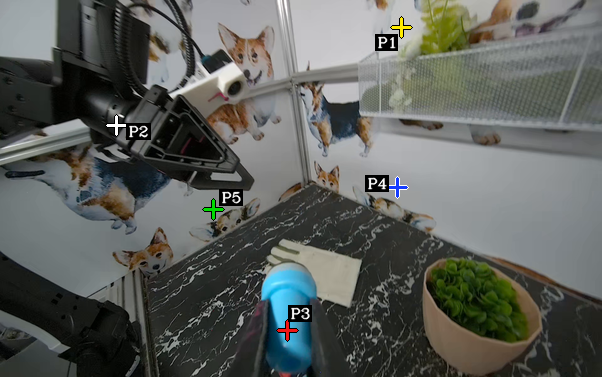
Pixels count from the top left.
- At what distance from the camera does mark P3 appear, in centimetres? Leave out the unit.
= 7.6
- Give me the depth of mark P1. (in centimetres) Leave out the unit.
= 47.3
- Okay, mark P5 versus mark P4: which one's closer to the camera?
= mark P4
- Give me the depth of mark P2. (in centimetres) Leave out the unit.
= 21.5
